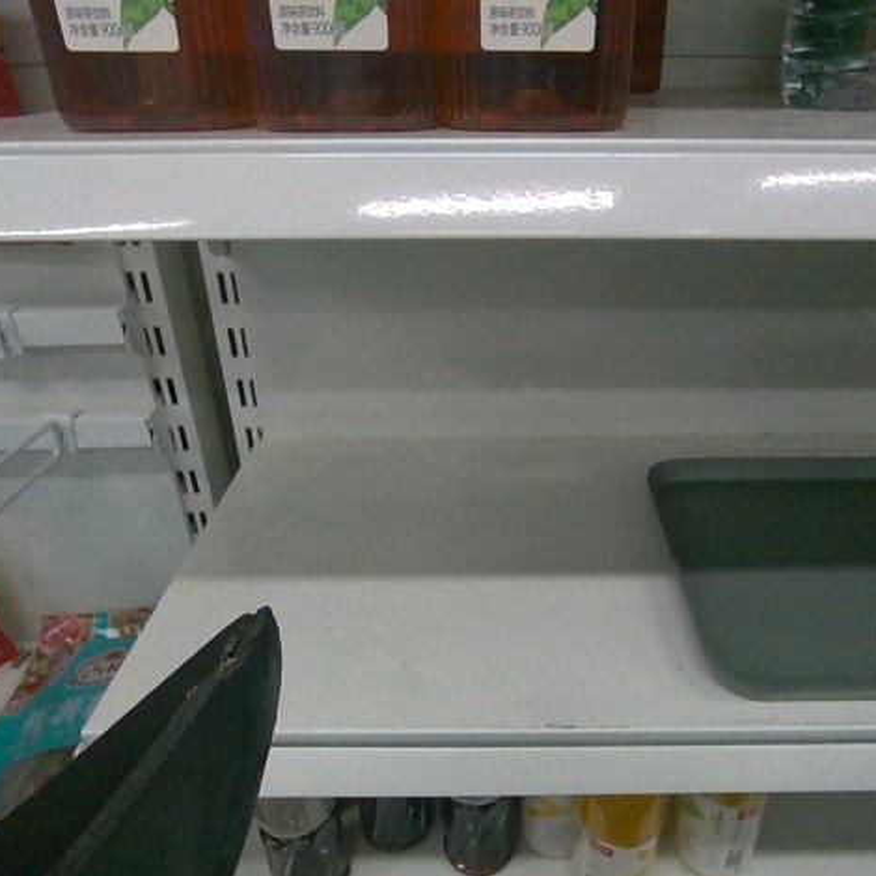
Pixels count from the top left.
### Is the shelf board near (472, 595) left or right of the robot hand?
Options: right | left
left

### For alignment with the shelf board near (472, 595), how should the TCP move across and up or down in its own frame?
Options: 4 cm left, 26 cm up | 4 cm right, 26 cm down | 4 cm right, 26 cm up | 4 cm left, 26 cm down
4 cm left, 26 cm down

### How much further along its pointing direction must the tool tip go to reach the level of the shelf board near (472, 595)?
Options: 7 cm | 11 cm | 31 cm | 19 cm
31 cm

